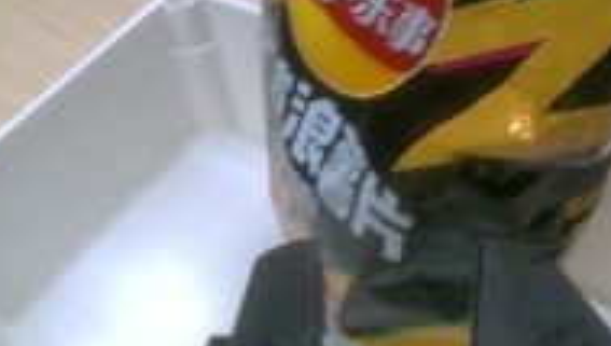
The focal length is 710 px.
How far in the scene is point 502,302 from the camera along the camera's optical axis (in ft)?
0.293

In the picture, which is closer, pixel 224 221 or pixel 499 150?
pixel 499 150

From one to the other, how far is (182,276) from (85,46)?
7.91 inches

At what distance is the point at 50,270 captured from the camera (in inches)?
13.10

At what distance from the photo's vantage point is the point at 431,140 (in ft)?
0.544

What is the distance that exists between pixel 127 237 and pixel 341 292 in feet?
0.547

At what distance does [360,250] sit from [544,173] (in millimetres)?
59

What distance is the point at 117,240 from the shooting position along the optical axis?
1.144 feet

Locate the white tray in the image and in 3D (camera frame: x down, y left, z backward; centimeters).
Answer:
(53,153), at (-0.8, 11.0, -31.4)

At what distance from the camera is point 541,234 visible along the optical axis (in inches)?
7.07

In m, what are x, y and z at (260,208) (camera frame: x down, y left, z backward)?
(0.018, 0.022, -0.351)

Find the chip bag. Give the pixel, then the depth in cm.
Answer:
[460,105], 16.4 cm

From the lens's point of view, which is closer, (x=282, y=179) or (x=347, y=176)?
(x=347, y=176)

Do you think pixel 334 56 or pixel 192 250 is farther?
pixel 192 250

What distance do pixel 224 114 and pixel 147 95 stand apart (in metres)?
0.046

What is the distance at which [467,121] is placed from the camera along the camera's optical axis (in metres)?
0.159

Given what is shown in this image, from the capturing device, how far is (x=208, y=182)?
0.367 m

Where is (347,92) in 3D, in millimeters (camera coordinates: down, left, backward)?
(-22, -12, -202)

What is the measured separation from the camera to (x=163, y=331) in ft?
1.026
